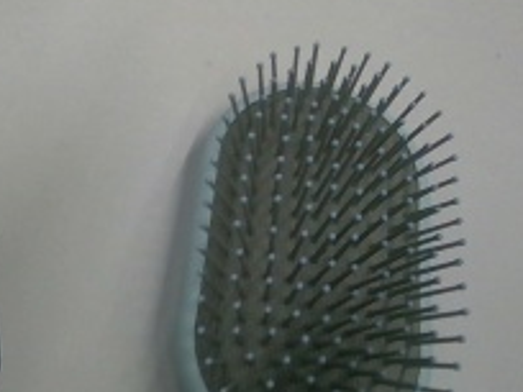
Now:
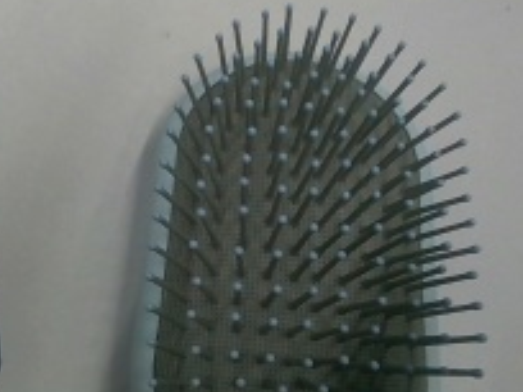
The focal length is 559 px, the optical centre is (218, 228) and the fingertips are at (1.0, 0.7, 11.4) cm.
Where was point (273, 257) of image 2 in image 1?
[298, 264]
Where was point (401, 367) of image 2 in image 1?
[398, 359]
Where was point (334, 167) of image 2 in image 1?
[350, 171]
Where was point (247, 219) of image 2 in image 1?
[278, 208]
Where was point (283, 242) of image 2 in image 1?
[307, 248]
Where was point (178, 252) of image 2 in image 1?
[218, 258]
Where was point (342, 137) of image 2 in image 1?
[357, 147]
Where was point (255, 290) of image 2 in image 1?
[279, 291]
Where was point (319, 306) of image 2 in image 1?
[332, 306]
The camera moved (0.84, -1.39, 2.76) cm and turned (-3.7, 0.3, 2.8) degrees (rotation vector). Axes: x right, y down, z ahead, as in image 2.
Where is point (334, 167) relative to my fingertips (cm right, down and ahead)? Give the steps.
Match in image 1: (350, 171)
Lens distortion: small
Corrected for the turn = (350, 171) rotated by (3.7, -0.3, -2.8) degrees = (344, 128)
Shift in y = 128 - 167 = -39 px
Pixels from centre = 128 - 228 = -100 px
Depth = (focal length * move down - pixels from centre * move ahead) / shift = (559 * (-1.39) - (-100) * 2.76) / (-39) = (-777.01 - (-276)) / (-39) = -501.01 / (-39) = 12.8 cm
Right of the camera = (x - centre x) * depth / focal length = (334 - 218) * 12.8 / 559 = 2.7 cm
Down from the camera = (y - centre y) * depth / focal length = (167 - 228) * 12.8 / 559 = -1.4 cm
Offset = (right, down, depth) - fingertips = (2.7, -1.4, 12.8) - (1.0, 0.7, 11.4) = (1.7, -2.1, 1.4) cm
Is that point where the fingertips would close? no
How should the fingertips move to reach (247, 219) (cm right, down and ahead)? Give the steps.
Match in image 1: (278, 208)
Lens distortion: small
Corrected for the turn = (278, 208) rotated by (3.7, -0.3, -2.8) degrees = (273, 169)
Shift in y = 169 - 219 = -50 px
Pixels from centre = 169 - 228 = -59 px
Depth = (focal length * move down - pixels from centre * move ahead) / shift = (559 * (-1.39) - (-59) * 2.76) / (-50) = (-777.01 - (-162.84)) / (-50) = -614.17 / (-50) = 12.3 cm
Right of the camera = (x - centre x) * depth / focal length = (247 - 218) * 12.3 / 559 = 0.6 cm
Down from the camera = (y - centre y) * depth / focal length = (219 - 228) * 12.3 / 559 = -0.2 cm
Offset = (right, down, depth) - fingertips = (0.6, -0.2, 12.3) - (1.0, 0.7, 11.4) = (-0.4, -0.9, 0.9) cm
Is that point where the fingertips would close? maybe
